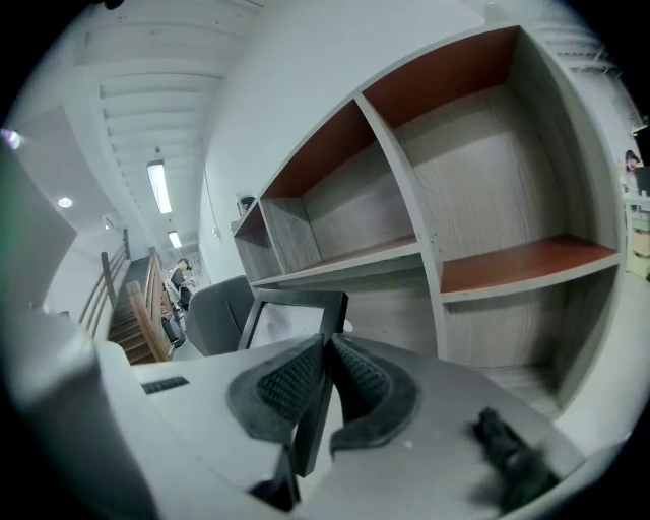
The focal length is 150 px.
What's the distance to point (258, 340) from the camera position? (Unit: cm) From where the picture was taken, point (258, 340) is about 13.7 centimeters away.
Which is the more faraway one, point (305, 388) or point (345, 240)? Of point (305, 388) and point (345, 240), the more distant from the viewpoint is point (345, 240).
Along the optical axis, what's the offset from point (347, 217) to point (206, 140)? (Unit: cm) Along the depth axis, point (206, 140) lies beyond point (347, 217) by 75.9 centimeters.
